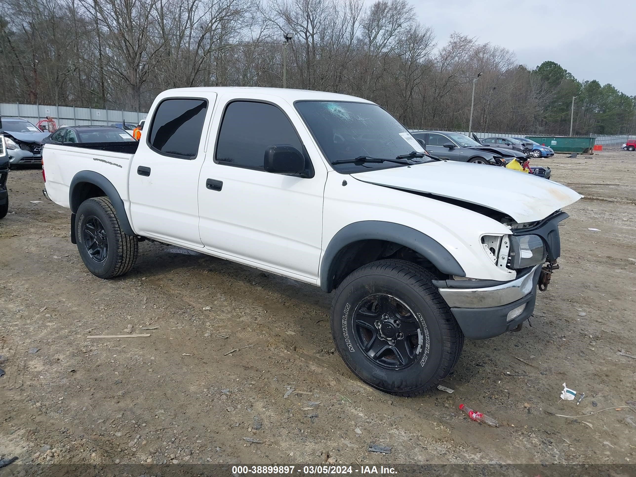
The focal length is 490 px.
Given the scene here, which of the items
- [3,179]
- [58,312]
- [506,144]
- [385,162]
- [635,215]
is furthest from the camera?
[506,144]

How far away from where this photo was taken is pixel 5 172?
8.15 m

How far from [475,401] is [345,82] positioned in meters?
51.0

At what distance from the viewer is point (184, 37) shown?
123ft

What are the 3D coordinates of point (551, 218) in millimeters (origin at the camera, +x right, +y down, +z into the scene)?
(1662, -139, 3494)

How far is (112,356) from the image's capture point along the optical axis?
3887mm

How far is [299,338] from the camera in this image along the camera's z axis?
4.31m

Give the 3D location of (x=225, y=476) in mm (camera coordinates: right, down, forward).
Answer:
(-497, 1276, 2635)

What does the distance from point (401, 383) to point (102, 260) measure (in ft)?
12.3

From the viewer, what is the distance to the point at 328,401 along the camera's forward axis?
3.35m

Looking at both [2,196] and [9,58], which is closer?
[2,196]

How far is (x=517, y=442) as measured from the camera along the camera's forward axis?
298cm

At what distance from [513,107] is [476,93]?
10.1 m

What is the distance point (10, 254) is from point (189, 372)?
14.4ft

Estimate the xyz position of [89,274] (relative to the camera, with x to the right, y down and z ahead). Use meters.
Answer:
(-2.70, 0.42, 5.81)

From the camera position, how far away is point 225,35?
37094 mm

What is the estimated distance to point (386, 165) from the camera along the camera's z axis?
389 centimetres

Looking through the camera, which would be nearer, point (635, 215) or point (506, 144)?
point (635, 215)

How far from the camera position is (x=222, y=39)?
37.1 meters

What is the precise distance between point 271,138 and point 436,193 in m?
1.52

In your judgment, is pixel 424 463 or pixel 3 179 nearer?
pixel 424 463

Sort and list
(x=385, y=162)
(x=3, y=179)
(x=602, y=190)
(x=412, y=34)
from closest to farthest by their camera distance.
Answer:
(x=385, y=162) → (x=3, y=179) → (x=602, y=190) → (x=412, y=34)

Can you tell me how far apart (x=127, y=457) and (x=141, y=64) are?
131ft
